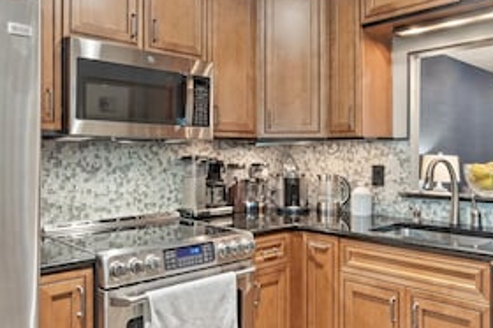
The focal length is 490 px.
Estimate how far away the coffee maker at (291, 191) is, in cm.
327.1
